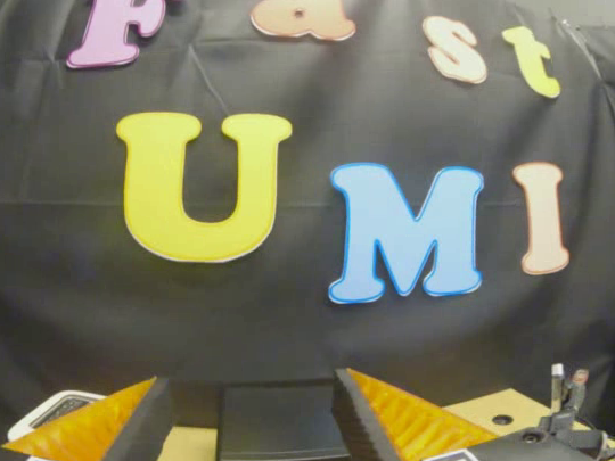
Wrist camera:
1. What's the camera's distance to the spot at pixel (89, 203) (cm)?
63.9cm
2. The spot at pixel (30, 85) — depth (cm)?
63.0cm
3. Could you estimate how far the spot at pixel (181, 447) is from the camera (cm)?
59.3cm
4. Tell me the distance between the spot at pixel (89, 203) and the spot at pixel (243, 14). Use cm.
63.6cm
